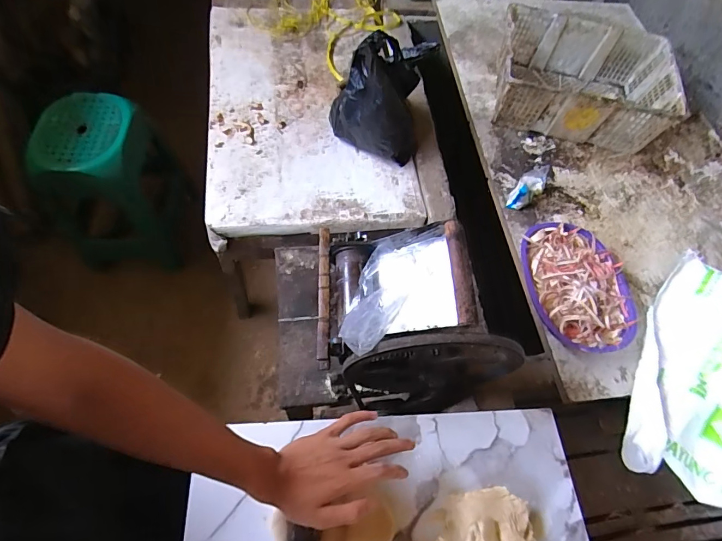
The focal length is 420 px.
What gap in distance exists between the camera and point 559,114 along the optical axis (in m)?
1.139

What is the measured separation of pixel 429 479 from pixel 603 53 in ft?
4.622

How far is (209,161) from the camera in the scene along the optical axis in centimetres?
107.7

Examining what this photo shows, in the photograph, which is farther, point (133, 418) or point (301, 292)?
point (301, 292)

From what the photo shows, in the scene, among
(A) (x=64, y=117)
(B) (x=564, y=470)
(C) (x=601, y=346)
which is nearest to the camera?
(B) (x=564, y=470)

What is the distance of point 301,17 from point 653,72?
1157 millimetres

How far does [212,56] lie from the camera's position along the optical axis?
1293 mm

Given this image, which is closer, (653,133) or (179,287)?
(653,133)

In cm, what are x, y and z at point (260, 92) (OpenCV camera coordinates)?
(-29.5, -52.5, 122.3)

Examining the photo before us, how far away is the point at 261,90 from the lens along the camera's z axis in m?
1.227

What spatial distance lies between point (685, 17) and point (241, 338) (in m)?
1.869

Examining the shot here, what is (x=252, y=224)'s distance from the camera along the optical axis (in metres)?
0.999

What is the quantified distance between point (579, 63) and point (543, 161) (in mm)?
445

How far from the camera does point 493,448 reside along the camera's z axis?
1.873 ft

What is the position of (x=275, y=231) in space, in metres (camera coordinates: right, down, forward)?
(-0.211, -0.096, 1.019)

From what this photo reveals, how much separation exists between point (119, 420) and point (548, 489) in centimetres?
52.2

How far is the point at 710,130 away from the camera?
4.247 feet

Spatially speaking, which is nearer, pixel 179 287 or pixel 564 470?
pixel 564 470

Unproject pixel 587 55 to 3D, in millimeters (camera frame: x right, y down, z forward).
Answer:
(723, -688, 1327)

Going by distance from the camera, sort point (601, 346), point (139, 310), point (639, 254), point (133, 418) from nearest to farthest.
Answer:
point (133, 418) < point (601, 346) < point (639, 254) < point (139, 310)

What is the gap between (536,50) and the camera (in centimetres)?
132.1

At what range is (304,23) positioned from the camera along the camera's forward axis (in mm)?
1512

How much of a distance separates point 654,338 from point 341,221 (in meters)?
0.721
